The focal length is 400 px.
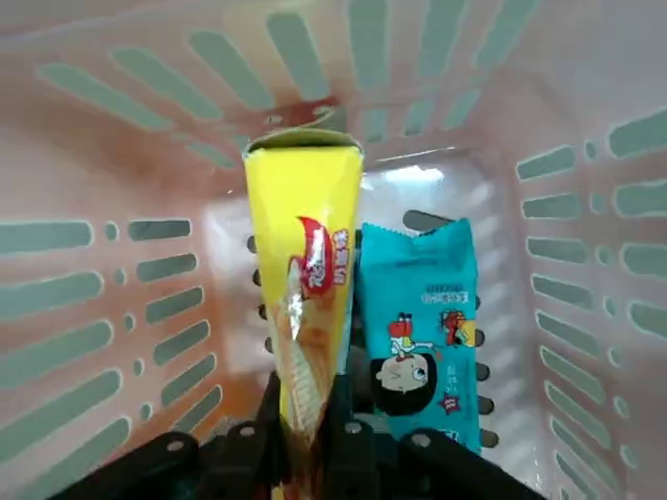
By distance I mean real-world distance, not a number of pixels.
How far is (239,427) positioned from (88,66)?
0.095 metres

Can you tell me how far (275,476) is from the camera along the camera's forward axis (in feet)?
0.371

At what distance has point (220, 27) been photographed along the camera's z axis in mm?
78

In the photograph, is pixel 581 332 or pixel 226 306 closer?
pixel 581 332

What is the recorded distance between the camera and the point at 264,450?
4.00 inches

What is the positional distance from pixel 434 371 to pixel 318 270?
9.2 centimetres

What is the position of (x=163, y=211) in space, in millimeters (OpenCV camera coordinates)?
(-74, -17, 173)

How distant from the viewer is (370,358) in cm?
17.7

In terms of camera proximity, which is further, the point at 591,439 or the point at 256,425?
the point at 591,439

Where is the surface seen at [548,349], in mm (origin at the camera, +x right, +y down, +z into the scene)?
(94, 43, 177)

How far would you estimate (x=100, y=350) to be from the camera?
0.129 metres

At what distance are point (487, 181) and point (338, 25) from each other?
0.136m

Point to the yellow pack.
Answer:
(304, 251)

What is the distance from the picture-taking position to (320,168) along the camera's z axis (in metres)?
0.110

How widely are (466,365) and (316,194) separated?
4.27 inches

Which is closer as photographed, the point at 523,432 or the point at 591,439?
the point at 591,439

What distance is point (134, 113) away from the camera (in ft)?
0.360

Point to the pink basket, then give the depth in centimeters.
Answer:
(155, 313), 16.0 centimeters

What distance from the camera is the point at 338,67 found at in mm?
102
